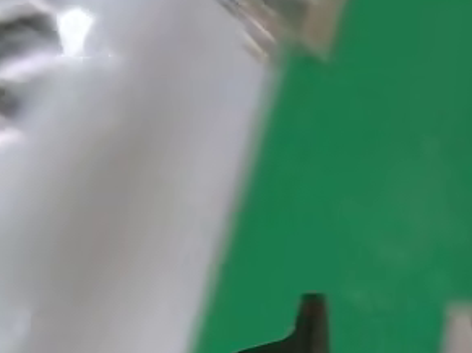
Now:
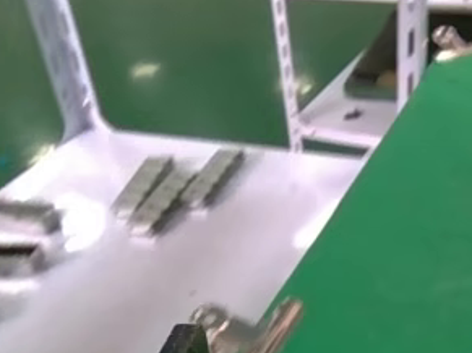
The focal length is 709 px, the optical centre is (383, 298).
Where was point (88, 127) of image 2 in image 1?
out of view
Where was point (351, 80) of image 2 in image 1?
out of view
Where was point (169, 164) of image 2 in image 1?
out of view
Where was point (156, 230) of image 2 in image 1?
out of view
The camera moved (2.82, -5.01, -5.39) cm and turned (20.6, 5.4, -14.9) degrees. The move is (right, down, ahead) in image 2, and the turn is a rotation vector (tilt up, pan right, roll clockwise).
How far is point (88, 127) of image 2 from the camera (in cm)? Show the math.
Same point in image 1: out of view, so can't triangulate
Estimated depth ≈ 91.2 cm
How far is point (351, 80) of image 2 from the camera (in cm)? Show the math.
Same point in image 1: out of view, so can't triangulate
Estimated depth ≈ 174.7 cm
